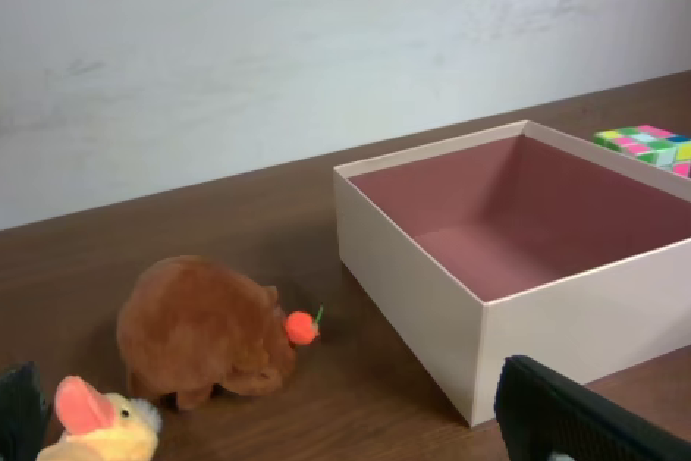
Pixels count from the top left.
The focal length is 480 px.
### Would the gripper still be short of the yellow plush at column 103, row 449 after advancing 20cm in the direction it points?
No.

### Need to know: does aligning with the yellow plush at column 103, row 449 require a leftward move of the jaws?
Yes.

### On the wrist camera, does the arm need to shift up or down to be pointed dead at the yellow plush at column 103, row 449?
down

### Give the horizontal offset in the image from the fingertips to the brown plush at column 201, row 319. In centimeters, please.
left by 4.4

### What's the approach-axis offset to the brown plush at column 201, row 319 from the fingertips, in centimeters? Digits only.
15.6

